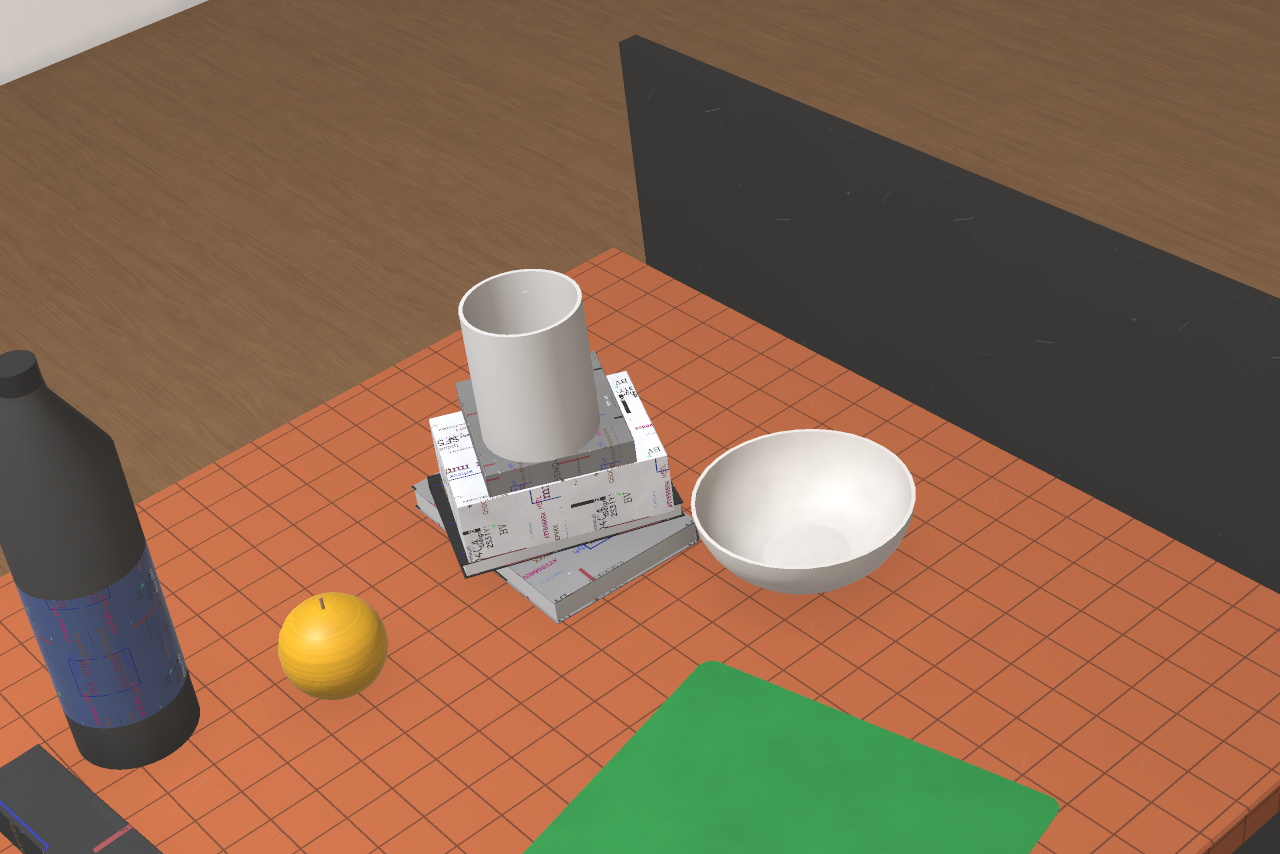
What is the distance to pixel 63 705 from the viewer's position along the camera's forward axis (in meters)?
1.393

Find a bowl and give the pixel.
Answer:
(804,509)

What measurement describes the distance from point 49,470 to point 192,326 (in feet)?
7.388

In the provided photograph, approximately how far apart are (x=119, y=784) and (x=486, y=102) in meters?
2.785

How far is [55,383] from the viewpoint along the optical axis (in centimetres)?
338.0

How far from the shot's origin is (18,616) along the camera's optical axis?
1.555 metres

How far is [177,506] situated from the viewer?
164.6 cm

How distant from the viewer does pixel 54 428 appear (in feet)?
4.172

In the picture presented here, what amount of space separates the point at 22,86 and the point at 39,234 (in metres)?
0.674

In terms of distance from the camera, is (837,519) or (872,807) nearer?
(872,807)

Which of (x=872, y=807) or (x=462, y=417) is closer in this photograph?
(x=872, y=807)

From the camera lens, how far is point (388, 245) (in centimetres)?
362.7

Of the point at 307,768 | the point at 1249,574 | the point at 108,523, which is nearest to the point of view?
the point at 108,523

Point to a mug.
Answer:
(531,369)

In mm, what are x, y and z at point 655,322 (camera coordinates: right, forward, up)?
(14, 1788, 92)

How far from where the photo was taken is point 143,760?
140.5 centimetres

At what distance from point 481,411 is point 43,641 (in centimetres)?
33.8

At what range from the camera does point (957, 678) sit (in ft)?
4.565

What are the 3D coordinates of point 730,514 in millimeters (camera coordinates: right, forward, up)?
(68, 1528, -65)
